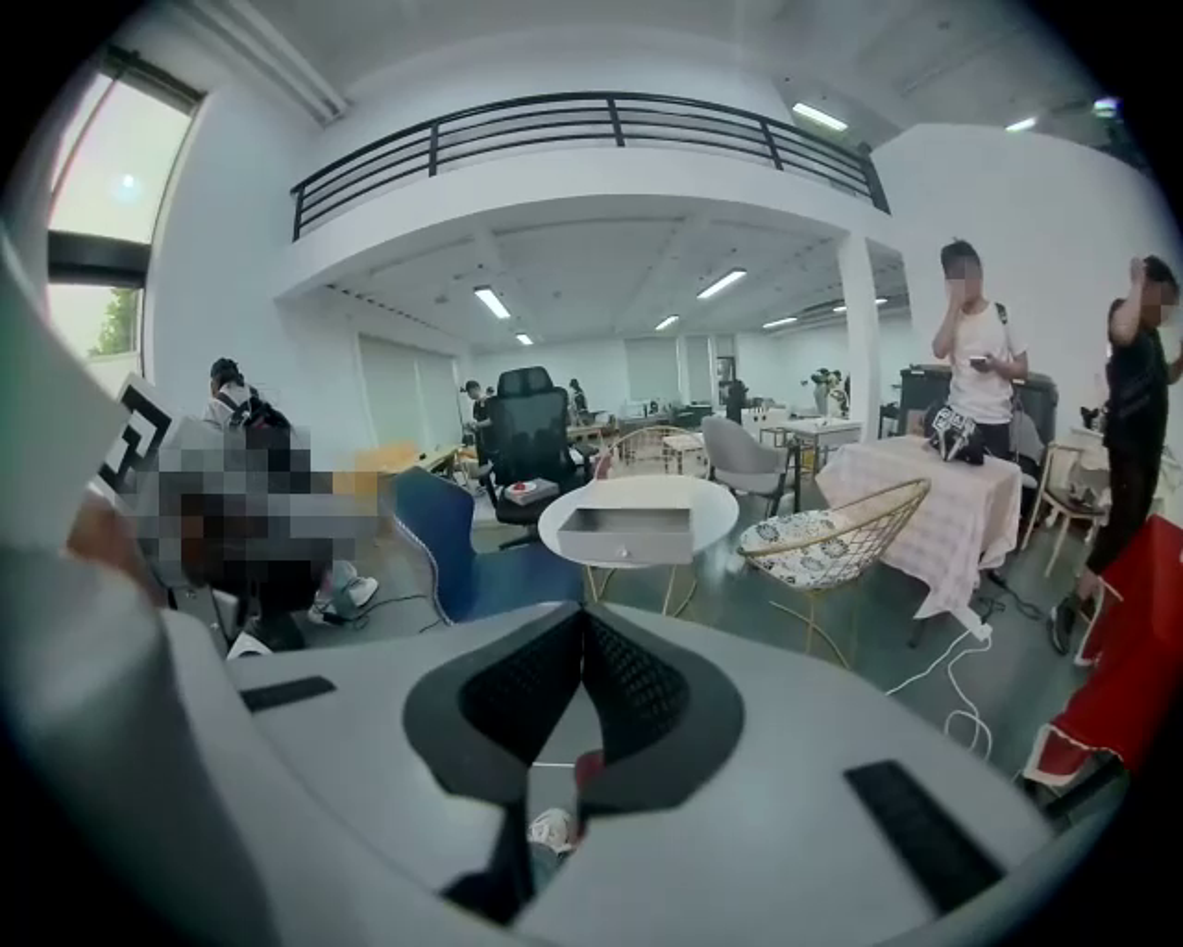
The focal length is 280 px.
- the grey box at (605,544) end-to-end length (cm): 23.2
